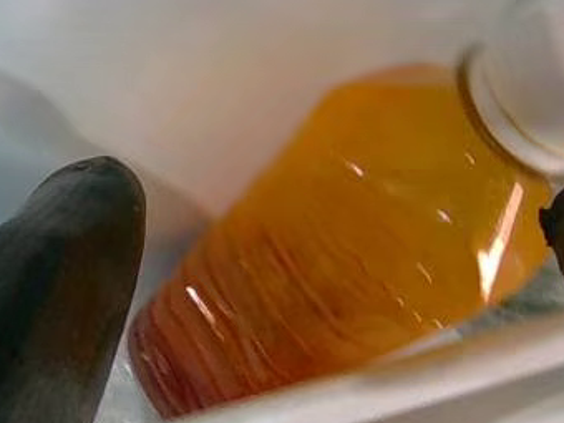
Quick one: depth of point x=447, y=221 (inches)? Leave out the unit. 4.7
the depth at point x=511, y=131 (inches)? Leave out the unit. 4.3
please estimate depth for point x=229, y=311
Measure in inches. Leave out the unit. 5.9
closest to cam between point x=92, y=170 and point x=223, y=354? point x=92, y=170
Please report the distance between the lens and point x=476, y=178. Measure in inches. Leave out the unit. 4.5
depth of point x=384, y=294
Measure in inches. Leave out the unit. 4.9
